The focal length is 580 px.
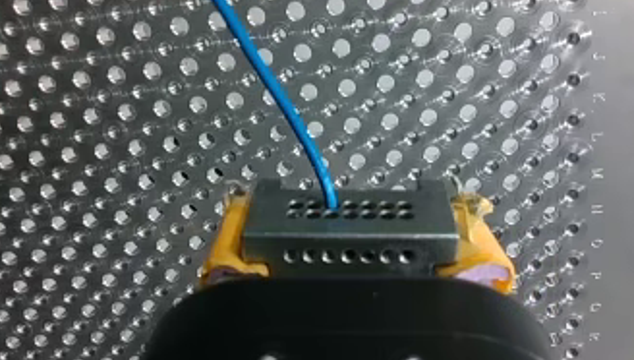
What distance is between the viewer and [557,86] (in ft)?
0.92

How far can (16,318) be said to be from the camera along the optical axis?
38.4 centimetres

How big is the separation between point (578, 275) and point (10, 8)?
1.098 ft

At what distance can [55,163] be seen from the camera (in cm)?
33.8

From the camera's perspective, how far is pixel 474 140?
29.7 centimetres

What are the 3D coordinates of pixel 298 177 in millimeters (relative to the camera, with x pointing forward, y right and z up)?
(320, -10, 2)

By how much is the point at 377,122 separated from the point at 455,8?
6.8 cm

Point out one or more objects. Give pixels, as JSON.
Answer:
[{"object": "blue cable", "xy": [259, 70]}, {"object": "black connector", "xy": [341, 221]}]

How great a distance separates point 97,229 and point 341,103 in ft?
0.54

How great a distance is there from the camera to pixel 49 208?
13.78 inches

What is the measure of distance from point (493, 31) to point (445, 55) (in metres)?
0.03

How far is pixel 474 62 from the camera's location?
0.28m

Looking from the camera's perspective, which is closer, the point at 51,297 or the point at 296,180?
the point at 296,180

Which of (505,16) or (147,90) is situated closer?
(505,16)

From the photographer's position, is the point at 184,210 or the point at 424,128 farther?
the point at 184,210

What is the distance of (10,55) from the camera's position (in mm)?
318

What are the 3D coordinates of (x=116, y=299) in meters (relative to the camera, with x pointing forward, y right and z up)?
(0.368, -0.124, -0.074)

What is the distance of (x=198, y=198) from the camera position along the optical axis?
333 mm
